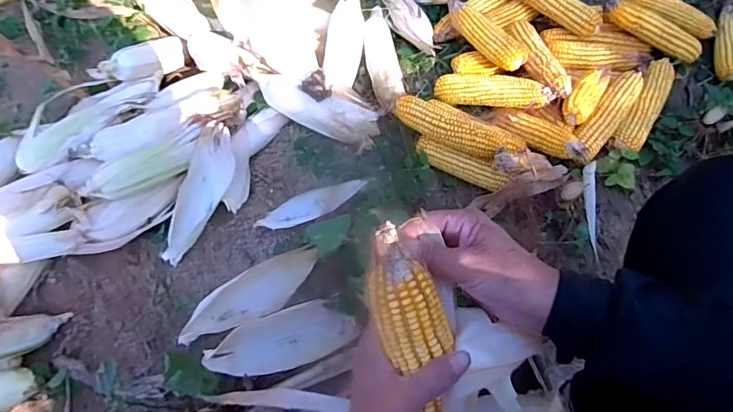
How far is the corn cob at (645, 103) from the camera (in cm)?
79.7
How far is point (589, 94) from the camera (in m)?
0.756
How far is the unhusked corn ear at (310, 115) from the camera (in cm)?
80.1
